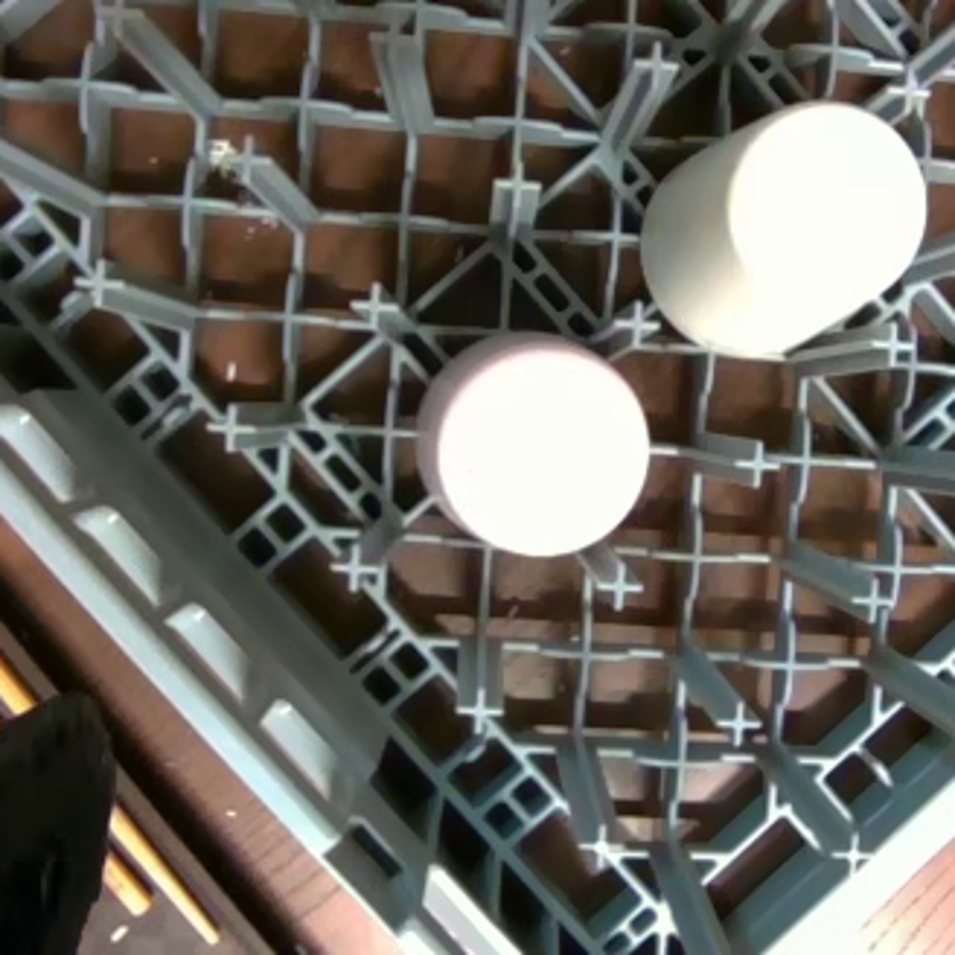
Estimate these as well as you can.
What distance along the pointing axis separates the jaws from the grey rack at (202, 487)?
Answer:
232mm
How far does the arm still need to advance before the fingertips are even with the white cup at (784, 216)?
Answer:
187mm
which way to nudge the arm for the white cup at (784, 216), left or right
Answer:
right
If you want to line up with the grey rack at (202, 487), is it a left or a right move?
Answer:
left
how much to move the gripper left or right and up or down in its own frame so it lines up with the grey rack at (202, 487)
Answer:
left 132mm, then down 92mm
